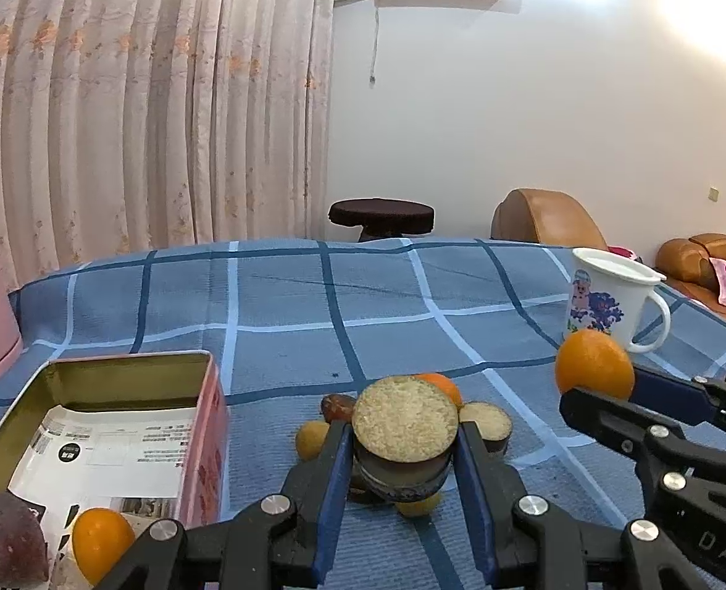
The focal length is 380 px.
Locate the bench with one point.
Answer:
[519,304]

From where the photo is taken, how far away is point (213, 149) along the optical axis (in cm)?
146.2

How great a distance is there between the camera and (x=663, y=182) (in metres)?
1.909

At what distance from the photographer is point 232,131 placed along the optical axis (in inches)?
61.64

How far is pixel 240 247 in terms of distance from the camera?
41.6 centimetres

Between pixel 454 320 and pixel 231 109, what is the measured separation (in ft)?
5.250

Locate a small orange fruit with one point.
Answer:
[103,542]

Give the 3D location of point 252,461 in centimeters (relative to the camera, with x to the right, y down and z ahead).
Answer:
(-6.8, 9.7, 20.4)

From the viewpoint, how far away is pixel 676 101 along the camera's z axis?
167.8cm

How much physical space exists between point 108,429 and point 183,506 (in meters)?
0.142

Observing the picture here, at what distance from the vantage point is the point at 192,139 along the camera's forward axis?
4.326ft

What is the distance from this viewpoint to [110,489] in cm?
16.5

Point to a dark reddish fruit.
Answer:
[4,542]

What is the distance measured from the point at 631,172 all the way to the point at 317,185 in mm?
2120

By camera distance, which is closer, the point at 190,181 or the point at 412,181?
the point at 190,181

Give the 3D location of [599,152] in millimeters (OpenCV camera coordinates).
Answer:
(1515, -990, 2022)

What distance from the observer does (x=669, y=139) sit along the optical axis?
1.793 metres

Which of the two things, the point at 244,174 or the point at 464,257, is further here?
the point at 244,174

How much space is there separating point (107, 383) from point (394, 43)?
104.50 inches

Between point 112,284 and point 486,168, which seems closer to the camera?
point 112,284
